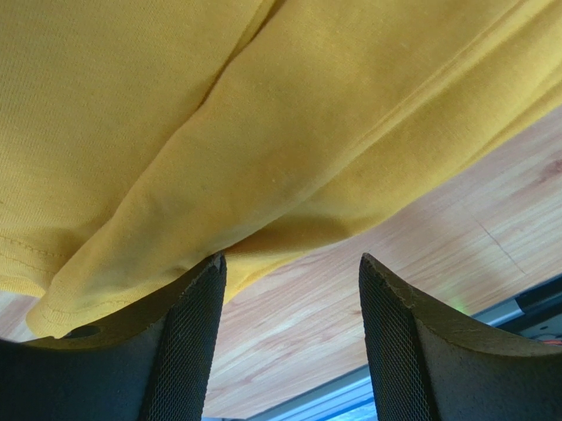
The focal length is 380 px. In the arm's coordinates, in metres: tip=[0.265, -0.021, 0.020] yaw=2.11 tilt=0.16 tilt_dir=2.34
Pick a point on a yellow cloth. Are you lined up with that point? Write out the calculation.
Yellow cloth: pixel (151, 132)
Spot straight below the gripper: (290, 254)
Gap right in the image ≈ -0.039 m
Gap up in the image ≈ 0.057 m
Image right, in the arm's axes = (cos(yaw), sin(yaw)) = (cos(2.11), sin(2.11)) = (-0.513, 0.858)
Image up, in the arm's axes = (-sin(yaw), cos(yaw)) = (-0.858, -0.513)
Move = gap right * image right + gap up * image up = -0.039 * (-0.513, 0.858) + 0.057 * (-0.858, -0.513) = (-0.029, -0.063) m
New position = tip + move = (0.265, -0.021) + (-0.029, -0.063) = (0.236, -0.084) m
Length of the move = sqrt((-0.029)^2 + (-0.063)^2) = 0.069 m
Lined up (within 0.02 m)? 0.069 >= 0.02, so no
